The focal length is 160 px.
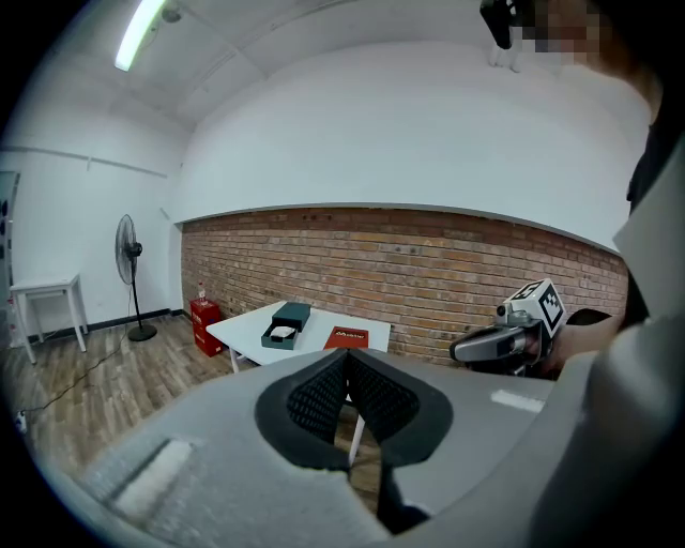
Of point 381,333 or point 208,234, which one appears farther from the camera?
point 208,234

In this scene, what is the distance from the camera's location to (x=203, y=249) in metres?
1.555

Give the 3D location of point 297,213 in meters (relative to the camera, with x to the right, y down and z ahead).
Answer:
(-0.341, -0.422, 1.101)

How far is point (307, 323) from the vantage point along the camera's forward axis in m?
0.848

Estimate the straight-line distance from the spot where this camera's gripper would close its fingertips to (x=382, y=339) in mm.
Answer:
712

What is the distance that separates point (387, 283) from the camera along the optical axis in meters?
0.932

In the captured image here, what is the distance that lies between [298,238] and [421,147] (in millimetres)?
948

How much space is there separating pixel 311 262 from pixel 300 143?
82.7cm

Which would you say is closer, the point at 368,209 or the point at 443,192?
the point at 443,192

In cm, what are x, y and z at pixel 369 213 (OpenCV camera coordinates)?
(15.4, -35.6, 94.1)

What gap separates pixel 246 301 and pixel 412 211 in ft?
4.903

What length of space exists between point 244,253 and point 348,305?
1029mm

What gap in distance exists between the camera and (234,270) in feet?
4.452

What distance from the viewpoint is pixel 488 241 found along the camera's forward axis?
731 mm

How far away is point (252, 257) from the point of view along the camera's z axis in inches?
49.93

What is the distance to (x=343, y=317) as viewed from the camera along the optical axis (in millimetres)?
994

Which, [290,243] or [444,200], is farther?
[290,243]

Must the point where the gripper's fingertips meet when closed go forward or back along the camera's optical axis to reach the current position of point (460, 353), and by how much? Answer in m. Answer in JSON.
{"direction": "forward", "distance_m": 0.059}

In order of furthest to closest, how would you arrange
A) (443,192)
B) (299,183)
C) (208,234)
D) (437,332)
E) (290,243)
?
(208,234), (290,243), (299,183), (437,332), (443,192)

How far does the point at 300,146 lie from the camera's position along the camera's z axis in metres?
0.904

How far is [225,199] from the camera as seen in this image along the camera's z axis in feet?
3.841

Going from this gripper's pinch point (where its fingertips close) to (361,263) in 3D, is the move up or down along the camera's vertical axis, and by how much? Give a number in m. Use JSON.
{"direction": "up", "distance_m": 0.103}

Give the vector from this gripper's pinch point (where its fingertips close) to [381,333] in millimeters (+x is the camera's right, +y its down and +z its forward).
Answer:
(188, 271, 698)

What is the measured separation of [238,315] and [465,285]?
72.86 inches

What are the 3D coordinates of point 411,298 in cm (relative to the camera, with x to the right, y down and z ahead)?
(39.1, 15.2, 89.3)

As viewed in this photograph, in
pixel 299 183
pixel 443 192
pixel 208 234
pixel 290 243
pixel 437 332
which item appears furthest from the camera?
pixel 208 234

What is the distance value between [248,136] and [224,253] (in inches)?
44.83
